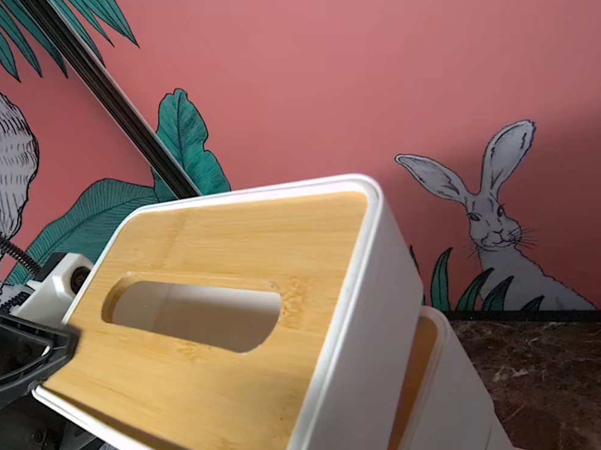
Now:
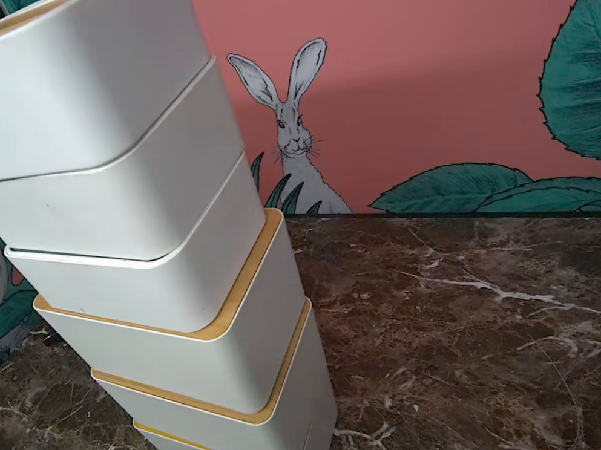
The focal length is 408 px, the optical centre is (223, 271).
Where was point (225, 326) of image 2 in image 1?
out of view
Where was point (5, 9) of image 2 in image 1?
[169, 154]
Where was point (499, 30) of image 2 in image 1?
out of view
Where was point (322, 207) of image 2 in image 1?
[546, 303]
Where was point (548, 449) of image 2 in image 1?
out of view
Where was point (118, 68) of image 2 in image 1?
out of view
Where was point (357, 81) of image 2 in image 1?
[591, 160]
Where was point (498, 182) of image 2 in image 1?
out of view
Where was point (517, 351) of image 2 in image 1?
out of view
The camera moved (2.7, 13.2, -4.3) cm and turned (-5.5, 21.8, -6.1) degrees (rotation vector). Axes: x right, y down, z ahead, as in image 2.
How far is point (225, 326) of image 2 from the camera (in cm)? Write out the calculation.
Match in image 1: out of view, so can't triangulate
Depth by eye ~ 26.5 cm
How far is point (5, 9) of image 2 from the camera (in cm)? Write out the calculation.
Match in image 1: (169, 154)
Lens distortion: small, but non-square pixels can throw off triangulation
Depth by eye ~ 79.8 cm
